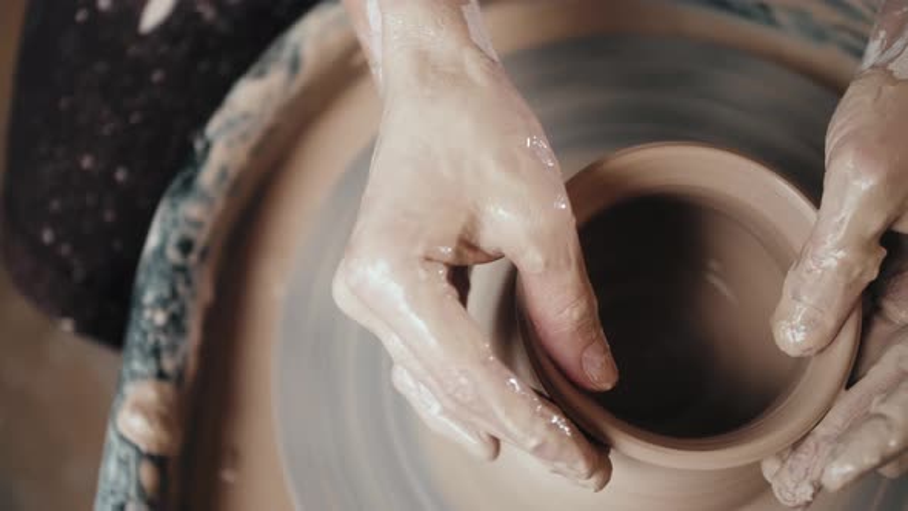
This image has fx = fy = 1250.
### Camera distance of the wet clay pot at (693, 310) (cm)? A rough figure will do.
62 cm

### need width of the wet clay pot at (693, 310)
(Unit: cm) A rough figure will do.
16 cm

